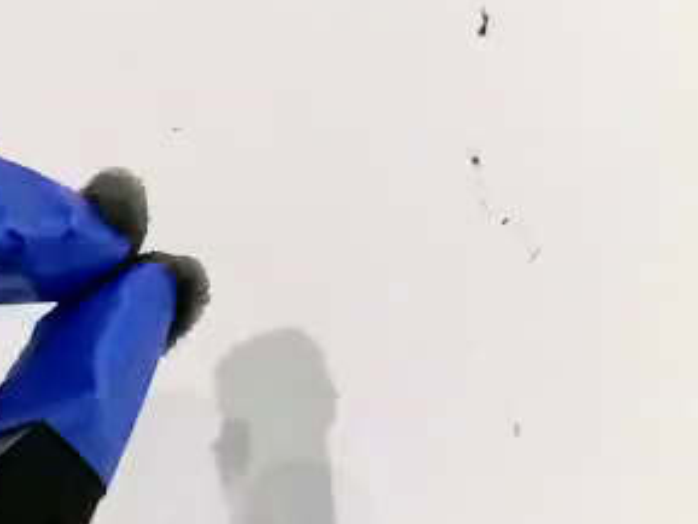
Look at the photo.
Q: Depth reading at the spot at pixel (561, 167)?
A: about 0.141 metres
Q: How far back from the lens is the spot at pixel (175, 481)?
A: about 0.166 metres
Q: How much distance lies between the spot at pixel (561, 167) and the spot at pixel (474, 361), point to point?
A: about 0.027 metres
